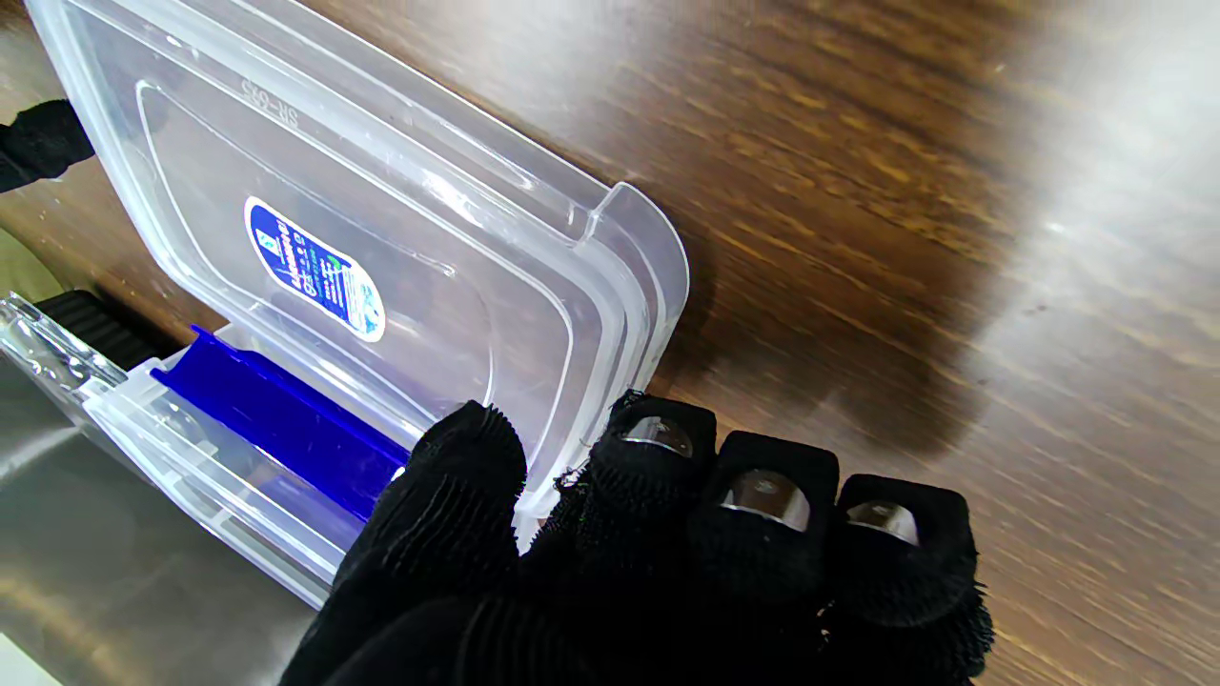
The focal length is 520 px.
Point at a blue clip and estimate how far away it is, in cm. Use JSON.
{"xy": [226, 379], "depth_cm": 21.1}
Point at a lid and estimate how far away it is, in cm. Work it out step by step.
Location: (430, 265)
Edges: (52, 60), (642, 384)
Apparent size = sqrt((642 - 52)^2 + (384 - 60)^2) = 673 px
Actual size ≈ 19.8 cm
Distance = focal length * actual size / apparent size = 520 * 19.8 / 673 = 15.3 cm
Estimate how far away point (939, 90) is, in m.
0.073
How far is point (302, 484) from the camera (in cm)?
20.4
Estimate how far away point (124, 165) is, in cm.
17.5
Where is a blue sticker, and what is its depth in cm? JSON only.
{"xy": [307, 265], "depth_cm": 17.1}
